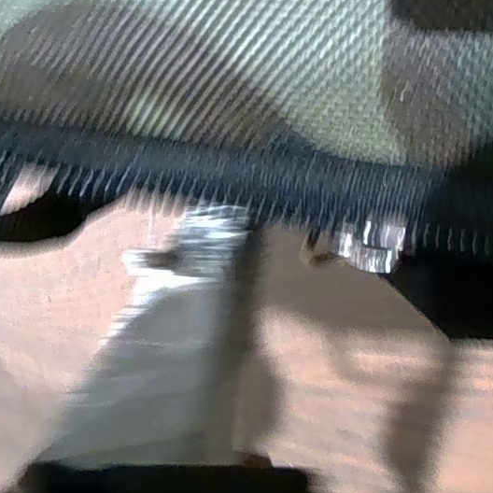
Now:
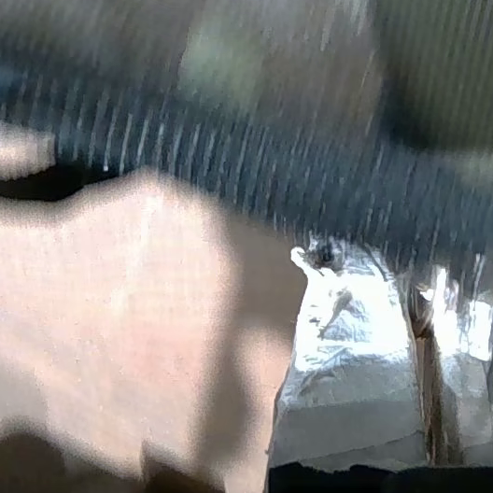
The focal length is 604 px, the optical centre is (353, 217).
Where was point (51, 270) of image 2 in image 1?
[74, 293]
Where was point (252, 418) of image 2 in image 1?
[278, 389]
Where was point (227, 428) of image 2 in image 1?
[258, 402]
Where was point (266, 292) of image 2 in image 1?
[267, 276]
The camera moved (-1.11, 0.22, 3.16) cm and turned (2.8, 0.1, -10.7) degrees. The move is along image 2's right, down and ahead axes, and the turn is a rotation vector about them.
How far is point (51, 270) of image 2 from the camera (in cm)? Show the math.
Match in image 1: (74, 293)
Lens distortion: small
Without the rotation = (74, 293) rotated by (-2.8, -0.1, 10.7) degrees = (59, 269)
Parallax in x = 59 − 51 = 8 px, too small to triangulate
Estimated depth ≈ 33.2 cm
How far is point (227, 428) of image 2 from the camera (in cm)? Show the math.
Match in image 1: (258, 402)
Lens distortion: small
Without the rotation = (258, 402) rotated by (-2.8, -0.1, 10.7) degrees = (219, 413)
Parallax in y = 413 − 428 = -15 px
Pixels from centre = 413 − 217 = 196 px
Depth = (focal length × move down − pixels from centre × move ahead) ÷ parallax = (604 × 0.22 − 196 × 3.16) ÷ (-15) = (132.88 − 619.36) ÷ (-15) = -486.48 ÷ (-15) = 32.4 cm
